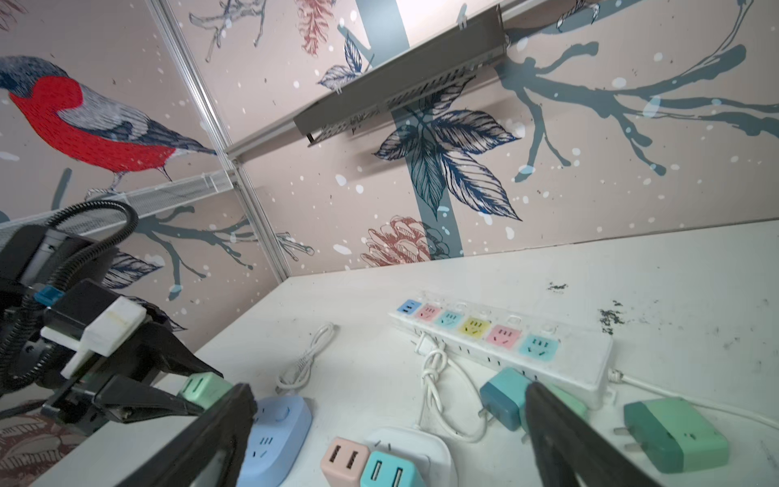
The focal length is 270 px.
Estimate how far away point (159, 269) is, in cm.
68.9
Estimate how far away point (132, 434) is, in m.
0.463
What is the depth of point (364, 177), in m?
0.730
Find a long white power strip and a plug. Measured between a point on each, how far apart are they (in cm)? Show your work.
Long white power strip: at (558, 354), depth ≈ 29.6 cm
Plug: at (345, 460), depth ≈ 22.0 cm
Offset across the image ≈ 22.5 cm
Depth offset = 29.6 - 22.0 = 7.6 cm
Straight-line distance = √(offset across the image² + depth offset²) = √(22.5² + 7.6²) = 23.7 cm
